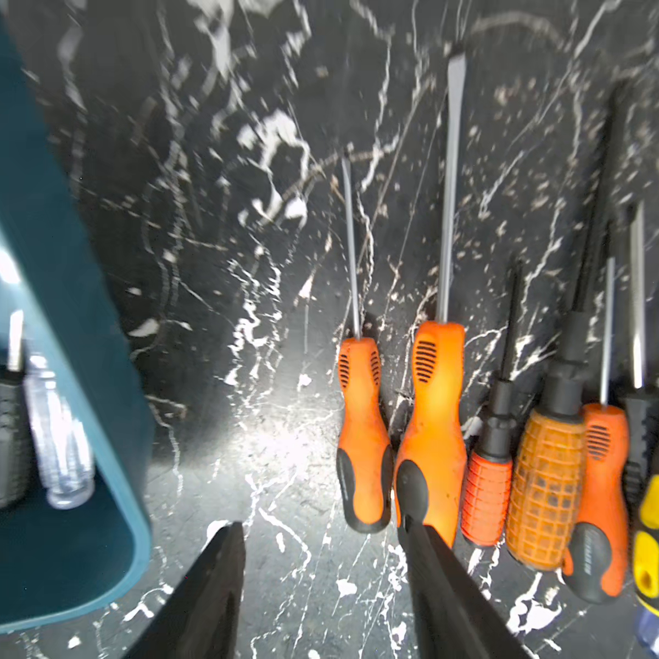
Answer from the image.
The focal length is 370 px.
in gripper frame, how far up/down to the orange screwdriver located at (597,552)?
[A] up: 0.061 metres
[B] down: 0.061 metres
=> [B] down: 0.061 metres
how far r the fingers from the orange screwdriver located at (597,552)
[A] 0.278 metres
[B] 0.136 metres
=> [B] 0.136 metres
